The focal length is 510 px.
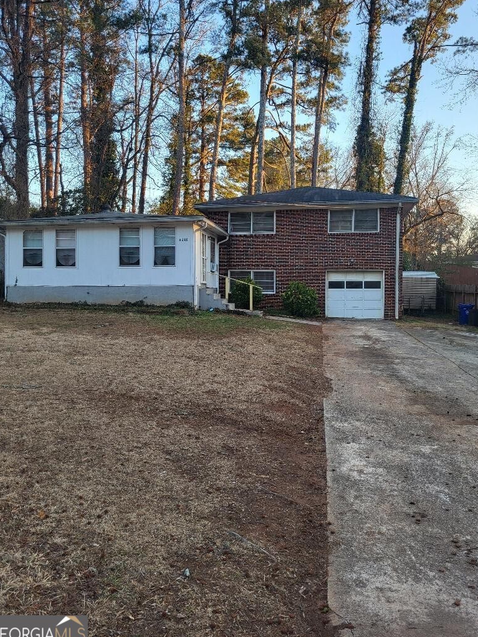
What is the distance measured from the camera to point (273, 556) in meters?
3.19

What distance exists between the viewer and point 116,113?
28331 mm

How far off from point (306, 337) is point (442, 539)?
9739 mm

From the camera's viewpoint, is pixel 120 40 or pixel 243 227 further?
pixel 120 40

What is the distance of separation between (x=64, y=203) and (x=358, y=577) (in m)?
26.6

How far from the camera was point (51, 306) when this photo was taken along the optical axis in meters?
16.4

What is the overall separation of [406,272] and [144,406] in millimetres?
19954

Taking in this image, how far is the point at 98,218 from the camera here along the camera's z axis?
55.0ft

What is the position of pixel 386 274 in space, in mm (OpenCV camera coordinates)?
(5620, -1683, 19368)

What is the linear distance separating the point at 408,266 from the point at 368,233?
8.31m

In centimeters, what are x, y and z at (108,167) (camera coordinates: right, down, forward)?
(-756, -873, 2919)

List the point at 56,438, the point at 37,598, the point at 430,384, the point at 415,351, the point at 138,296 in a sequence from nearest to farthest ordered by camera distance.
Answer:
1. the point at 37,598
2. the point at 56,438
3. the point at 430,384
4. the point at 415,351
5. the point at 138,296

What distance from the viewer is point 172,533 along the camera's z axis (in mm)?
3370

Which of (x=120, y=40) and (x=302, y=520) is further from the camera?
(x=120, y=40)

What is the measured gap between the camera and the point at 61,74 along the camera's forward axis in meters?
25.0

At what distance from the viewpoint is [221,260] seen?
797 inches

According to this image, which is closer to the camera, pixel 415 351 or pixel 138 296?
pixel 415 351

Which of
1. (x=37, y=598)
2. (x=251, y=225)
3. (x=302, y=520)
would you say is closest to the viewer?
(x=37, y=598)

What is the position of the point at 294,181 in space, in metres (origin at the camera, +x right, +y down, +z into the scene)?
(3.26, -8.09, 29.76)

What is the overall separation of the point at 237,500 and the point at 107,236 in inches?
569

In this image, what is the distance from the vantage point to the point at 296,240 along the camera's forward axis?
19.7 m

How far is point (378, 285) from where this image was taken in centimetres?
1956

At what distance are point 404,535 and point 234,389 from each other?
3.87m
